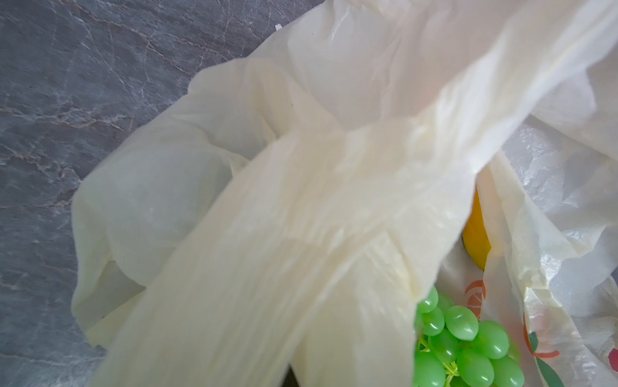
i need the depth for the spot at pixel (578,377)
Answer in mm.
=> 148
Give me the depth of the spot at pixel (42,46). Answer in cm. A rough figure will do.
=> 12
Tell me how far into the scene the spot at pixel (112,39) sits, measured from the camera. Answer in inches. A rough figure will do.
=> 5
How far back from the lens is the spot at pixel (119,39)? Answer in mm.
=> 139
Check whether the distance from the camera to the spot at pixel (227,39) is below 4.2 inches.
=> No.
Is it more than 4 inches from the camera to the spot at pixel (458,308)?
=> Yes.
